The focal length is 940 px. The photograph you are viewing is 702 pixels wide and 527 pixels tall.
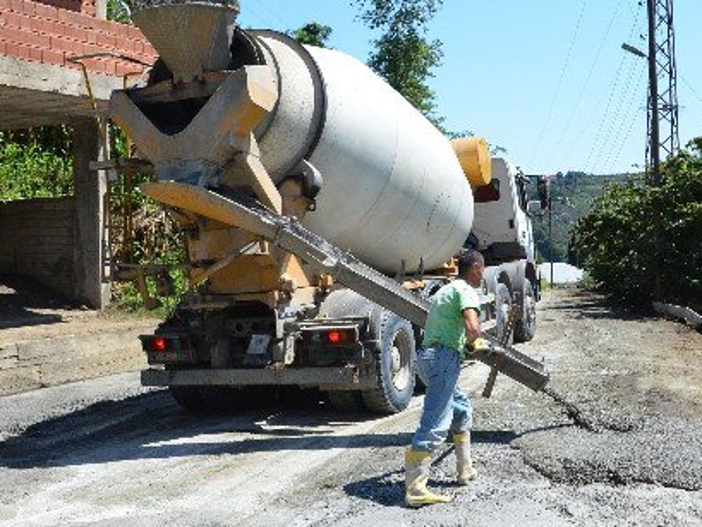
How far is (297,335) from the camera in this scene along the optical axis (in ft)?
27.9

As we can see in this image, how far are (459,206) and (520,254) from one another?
438 centimetres

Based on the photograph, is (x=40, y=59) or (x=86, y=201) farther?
(x=86, y=201)

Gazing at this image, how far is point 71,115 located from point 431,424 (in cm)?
1085

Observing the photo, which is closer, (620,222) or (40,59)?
(40,59)

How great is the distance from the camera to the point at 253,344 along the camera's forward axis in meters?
8.43

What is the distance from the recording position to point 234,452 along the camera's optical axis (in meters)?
7.75

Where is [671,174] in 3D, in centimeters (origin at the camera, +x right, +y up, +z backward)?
(723, 201, -2099)

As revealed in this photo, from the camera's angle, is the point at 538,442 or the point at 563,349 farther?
the point at 563,349

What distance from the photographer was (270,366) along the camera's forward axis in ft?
27.9

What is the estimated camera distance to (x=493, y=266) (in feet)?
46.1

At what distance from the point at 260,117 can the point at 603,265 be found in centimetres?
1789

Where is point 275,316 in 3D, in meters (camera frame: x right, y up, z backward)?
(-0.67, -0.47, -8.34)

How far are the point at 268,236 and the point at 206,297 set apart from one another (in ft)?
4.14

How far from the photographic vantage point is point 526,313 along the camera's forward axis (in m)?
15.4

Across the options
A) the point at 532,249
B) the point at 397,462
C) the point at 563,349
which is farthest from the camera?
the point at 532,249

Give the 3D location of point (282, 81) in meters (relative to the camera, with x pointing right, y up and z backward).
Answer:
(-0.60, 1.59, -8.24)

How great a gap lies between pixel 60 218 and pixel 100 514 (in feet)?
36.0

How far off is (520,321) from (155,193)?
8623 millimetres

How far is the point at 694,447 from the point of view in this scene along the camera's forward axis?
6.96 metres

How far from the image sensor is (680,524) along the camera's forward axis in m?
5.50

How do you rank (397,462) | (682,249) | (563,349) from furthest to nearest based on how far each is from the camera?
(682,249) → (563,349) → (397,462)

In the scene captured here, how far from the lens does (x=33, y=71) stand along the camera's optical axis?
12.6 m
